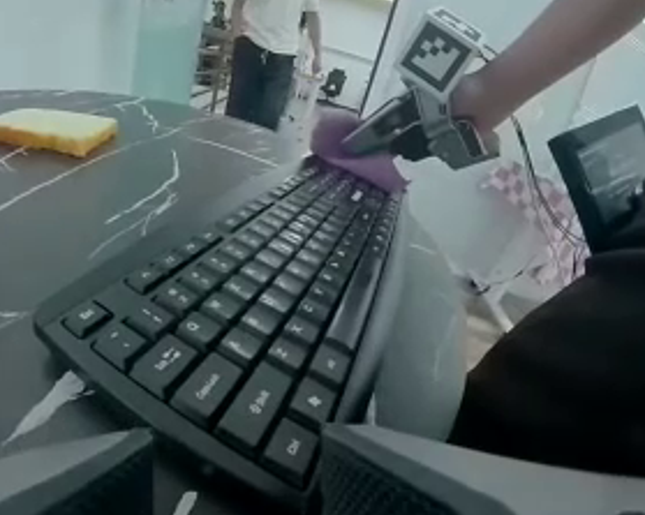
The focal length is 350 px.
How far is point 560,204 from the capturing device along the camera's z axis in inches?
56.68

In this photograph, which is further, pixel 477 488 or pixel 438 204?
pixel 438 204

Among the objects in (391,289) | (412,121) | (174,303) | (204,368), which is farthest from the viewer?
(412,121)

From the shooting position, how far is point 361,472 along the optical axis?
95mm

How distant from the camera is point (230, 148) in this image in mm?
466

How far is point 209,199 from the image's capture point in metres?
0.30

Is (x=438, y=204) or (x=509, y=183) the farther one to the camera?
(x=438, y=204)

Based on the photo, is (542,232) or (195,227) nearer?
(195,227)

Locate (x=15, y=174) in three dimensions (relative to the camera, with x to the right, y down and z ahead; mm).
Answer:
(-267, -78, 228)

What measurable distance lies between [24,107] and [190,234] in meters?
0.46

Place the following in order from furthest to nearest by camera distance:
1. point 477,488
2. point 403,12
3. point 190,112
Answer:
point 403,12 > point 190,112 > point 477,488

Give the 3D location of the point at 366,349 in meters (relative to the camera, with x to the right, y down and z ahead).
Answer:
(0.024, 0.049, 0.184)

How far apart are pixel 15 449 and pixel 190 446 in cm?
6.7

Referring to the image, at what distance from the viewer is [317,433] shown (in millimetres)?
130

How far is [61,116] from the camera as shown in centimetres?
32.8

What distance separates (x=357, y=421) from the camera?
0.486 feet

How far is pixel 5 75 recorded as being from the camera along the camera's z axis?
472 millimetres

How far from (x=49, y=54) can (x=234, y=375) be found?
0.91 metres

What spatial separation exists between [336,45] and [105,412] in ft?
15.87

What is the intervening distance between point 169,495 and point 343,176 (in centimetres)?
38.8

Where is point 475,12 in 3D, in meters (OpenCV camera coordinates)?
(0.797, -1.184, 1.514)

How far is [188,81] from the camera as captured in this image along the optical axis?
4.690ft

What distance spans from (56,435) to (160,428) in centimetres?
4.4
